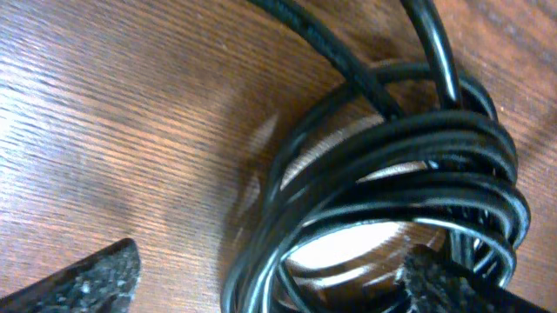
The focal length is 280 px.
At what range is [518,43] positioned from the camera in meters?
0.09

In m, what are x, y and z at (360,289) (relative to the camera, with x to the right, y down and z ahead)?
(0.039, 0.063, 0.133)

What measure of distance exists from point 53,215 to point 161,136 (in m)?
0.05

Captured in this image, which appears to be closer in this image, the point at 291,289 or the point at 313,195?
the point at 313,195

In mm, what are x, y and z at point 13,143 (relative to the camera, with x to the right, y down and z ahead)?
(-83, -4, 87)

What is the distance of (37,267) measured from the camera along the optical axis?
0.354ft

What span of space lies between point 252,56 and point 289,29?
1.3 cm

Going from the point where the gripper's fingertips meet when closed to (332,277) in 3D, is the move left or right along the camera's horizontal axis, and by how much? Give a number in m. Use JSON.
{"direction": "right", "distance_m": 0.025}

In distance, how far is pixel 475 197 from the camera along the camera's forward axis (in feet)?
0.26

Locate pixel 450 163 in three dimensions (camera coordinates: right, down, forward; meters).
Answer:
(0.049, 0.002, 0.081)

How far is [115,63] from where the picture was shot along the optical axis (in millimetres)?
81

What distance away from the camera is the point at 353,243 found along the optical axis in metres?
0.12

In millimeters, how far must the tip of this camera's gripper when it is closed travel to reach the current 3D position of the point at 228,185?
30

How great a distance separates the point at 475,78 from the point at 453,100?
0.02 metres

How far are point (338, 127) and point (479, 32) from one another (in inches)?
2.11

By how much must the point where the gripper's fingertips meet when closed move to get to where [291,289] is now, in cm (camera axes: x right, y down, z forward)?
(0.6, 1.9, 1.7)

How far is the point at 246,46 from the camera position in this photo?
8.4cm

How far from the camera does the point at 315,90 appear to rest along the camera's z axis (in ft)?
0.30

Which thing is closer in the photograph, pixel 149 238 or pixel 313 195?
pixel 313 195

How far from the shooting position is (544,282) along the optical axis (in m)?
0.15

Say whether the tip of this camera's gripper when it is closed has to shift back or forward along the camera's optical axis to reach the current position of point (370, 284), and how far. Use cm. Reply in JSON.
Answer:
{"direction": "forward", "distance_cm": 3.7}

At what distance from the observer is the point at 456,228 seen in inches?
3.36

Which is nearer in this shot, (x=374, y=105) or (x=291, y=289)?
(x=374, y=105)

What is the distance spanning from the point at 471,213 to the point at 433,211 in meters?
0.01

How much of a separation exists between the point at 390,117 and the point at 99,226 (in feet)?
0.36
